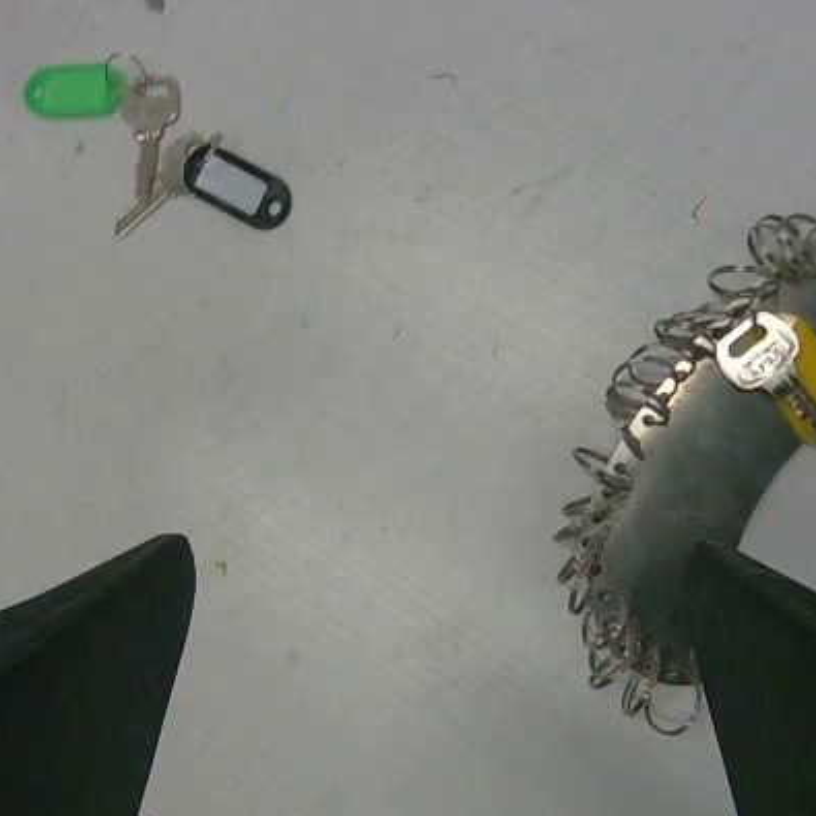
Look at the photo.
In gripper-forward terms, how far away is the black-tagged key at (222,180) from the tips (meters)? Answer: 0.213 meters.
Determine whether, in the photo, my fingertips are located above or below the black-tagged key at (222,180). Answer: Below.
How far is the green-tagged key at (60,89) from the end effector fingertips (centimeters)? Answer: 31.2 centimeters.
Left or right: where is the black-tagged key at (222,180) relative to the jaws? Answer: Left.
